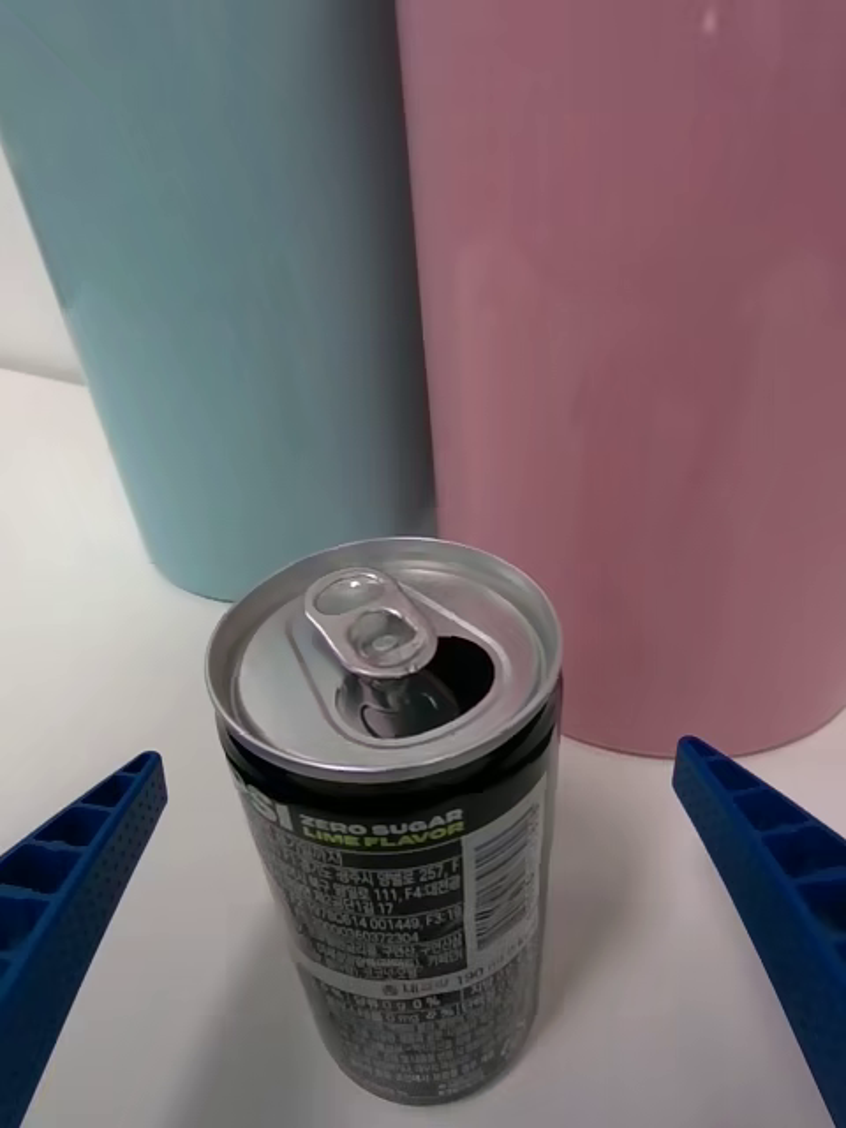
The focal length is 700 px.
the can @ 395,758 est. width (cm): 4.6
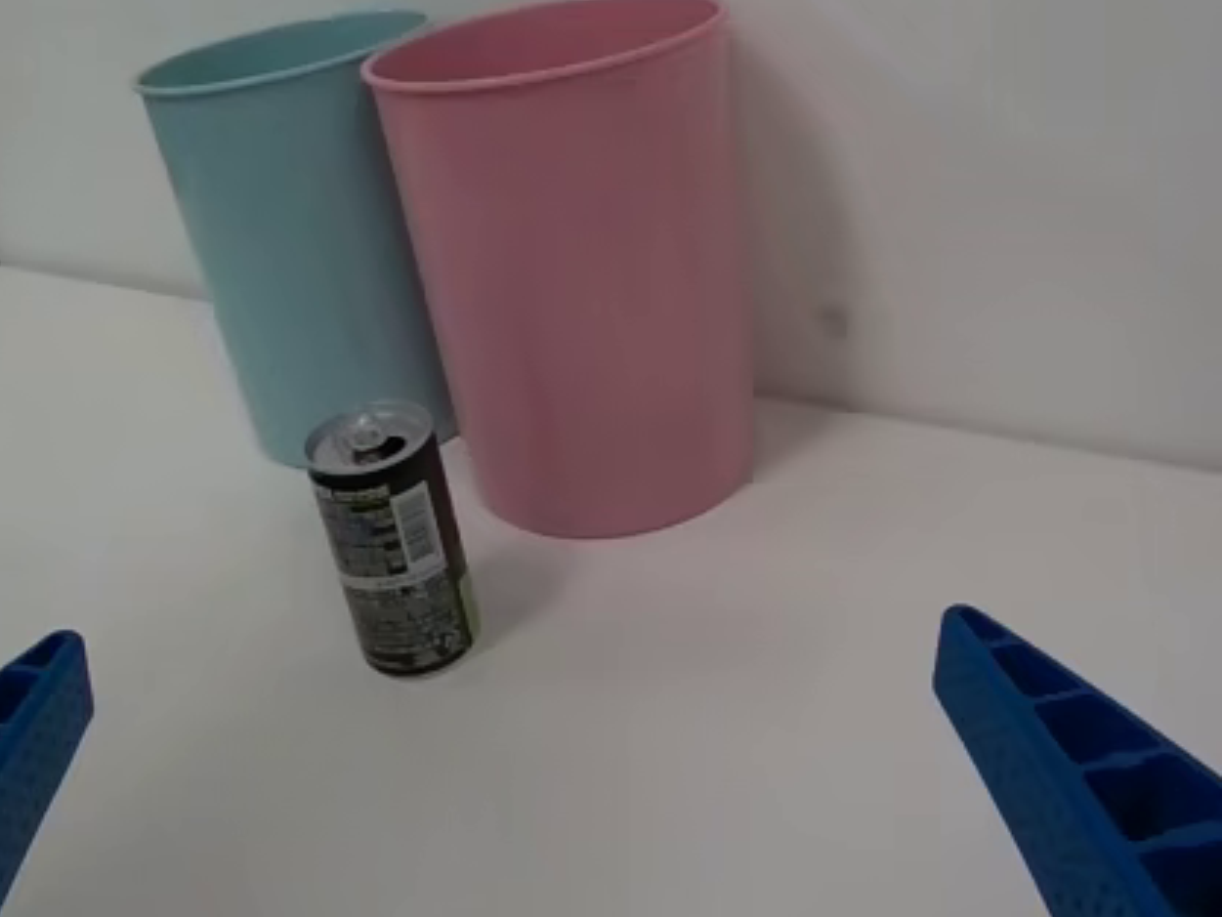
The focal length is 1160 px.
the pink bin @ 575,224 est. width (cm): 14.4
